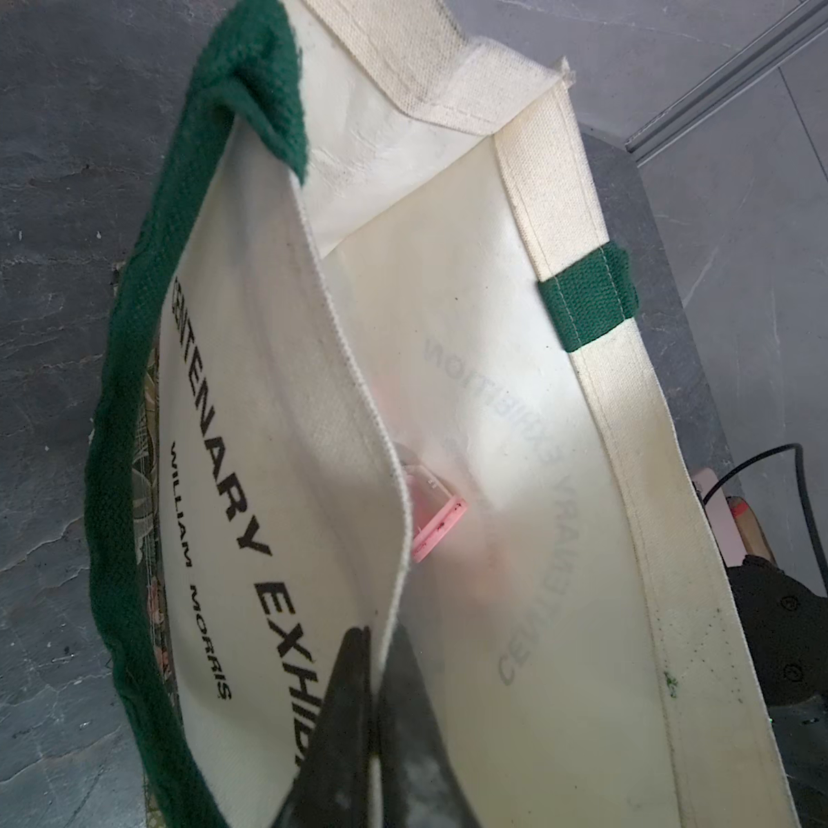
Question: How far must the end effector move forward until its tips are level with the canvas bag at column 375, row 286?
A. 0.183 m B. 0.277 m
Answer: A

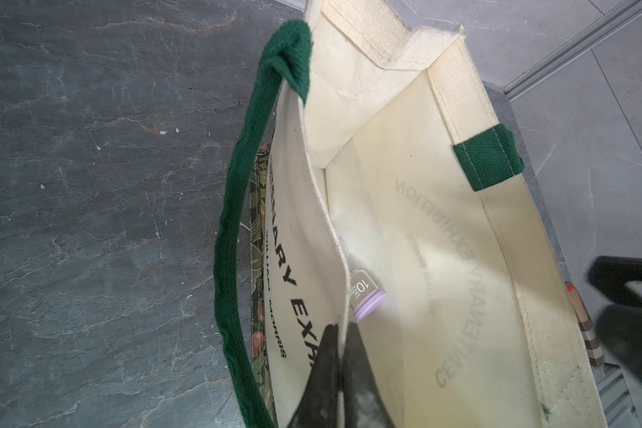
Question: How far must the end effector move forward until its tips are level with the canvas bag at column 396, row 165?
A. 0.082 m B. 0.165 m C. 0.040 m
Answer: B

